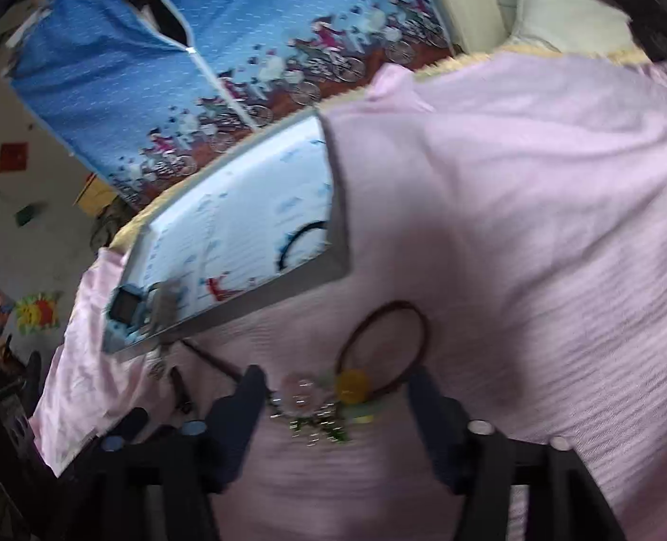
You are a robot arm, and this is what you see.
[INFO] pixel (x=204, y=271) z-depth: 0.29 m
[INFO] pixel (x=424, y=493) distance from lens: 0.09 m
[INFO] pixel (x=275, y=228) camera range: 0.26 m
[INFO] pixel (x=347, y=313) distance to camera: 0.18 m
